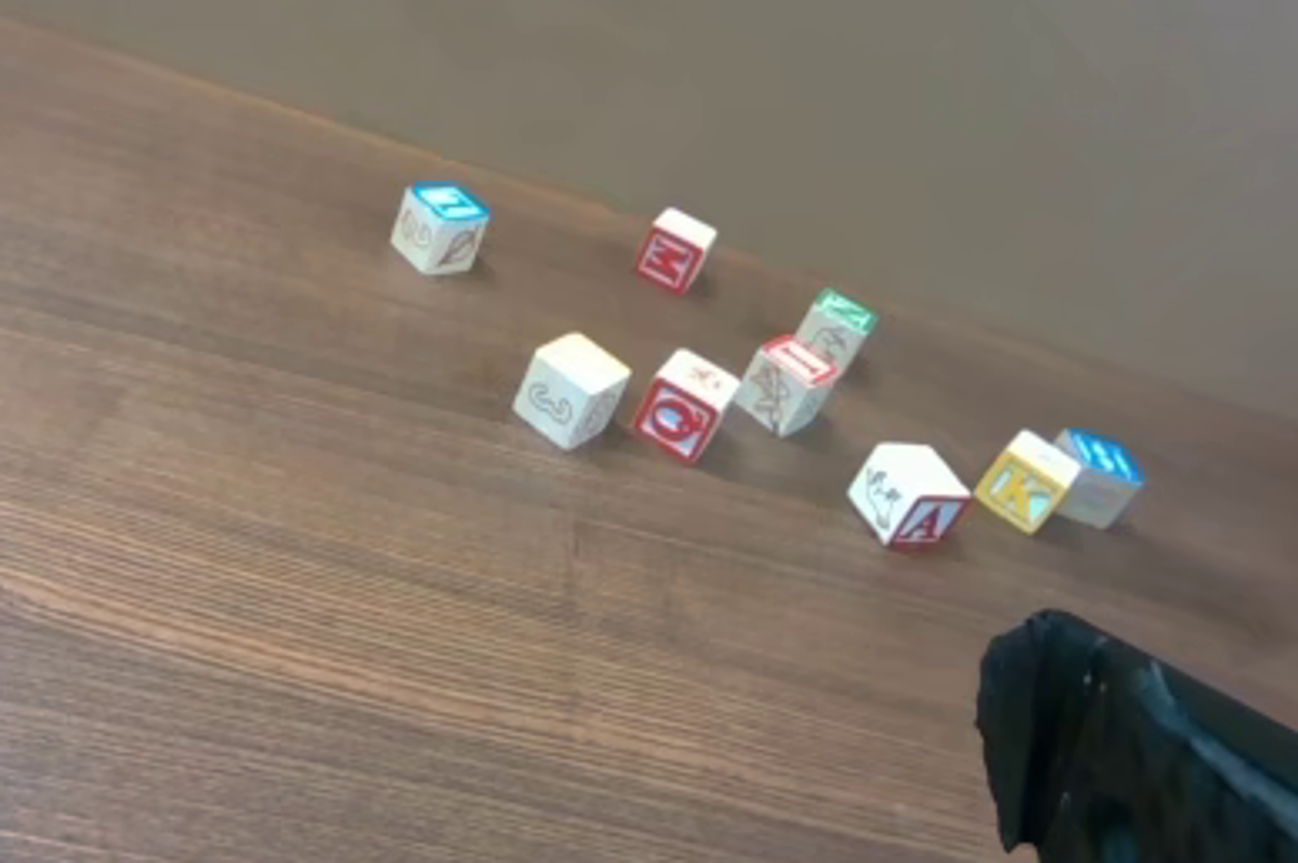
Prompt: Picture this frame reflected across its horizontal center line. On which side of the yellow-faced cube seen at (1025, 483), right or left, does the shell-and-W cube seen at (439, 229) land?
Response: left

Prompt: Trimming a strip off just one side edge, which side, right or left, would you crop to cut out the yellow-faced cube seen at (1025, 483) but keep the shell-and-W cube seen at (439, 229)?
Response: right

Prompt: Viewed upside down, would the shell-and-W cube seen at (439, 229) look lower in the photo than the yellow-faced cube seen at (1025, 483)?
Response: yes

